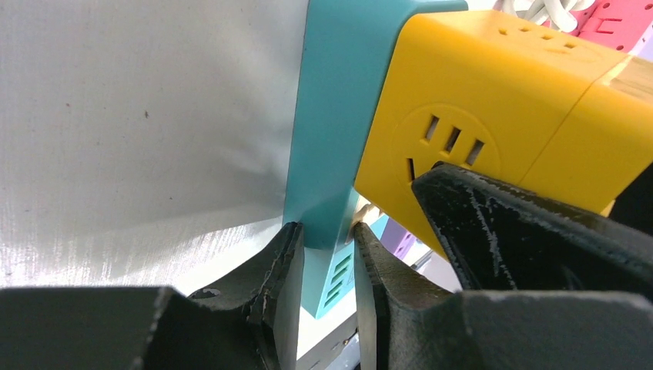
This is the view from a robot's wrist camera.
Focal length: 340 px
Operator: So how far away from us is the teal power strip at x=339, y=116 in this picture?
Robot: 11.8 cm
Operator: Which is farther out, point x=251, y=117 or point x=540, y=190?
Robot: Point x=251, y=117
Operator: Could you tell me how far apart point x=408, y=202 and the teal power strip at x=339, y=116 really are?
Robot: 3.8 cm
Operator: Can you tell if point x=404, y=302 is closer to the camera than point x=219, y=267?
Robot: Yep
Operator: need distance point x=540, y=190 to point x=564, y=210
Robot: 0.9 cm
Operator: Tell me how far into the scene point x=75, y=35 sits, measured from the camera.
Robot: 7.1 cm
